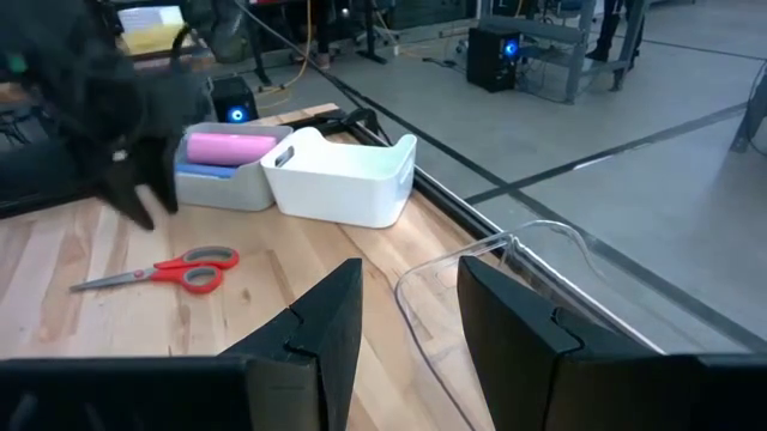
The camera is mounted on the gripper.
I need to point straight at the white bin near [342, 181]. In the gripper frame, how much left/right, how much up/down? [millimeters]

Move the gripper 61 mm to the left and 78 mm down.

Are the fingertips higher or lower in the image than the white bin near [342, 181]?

In the image, the fingertips appear lower than the white bin near [342, 181].

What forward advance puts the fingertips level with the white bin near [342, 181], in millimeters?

I'd say 379 mm.

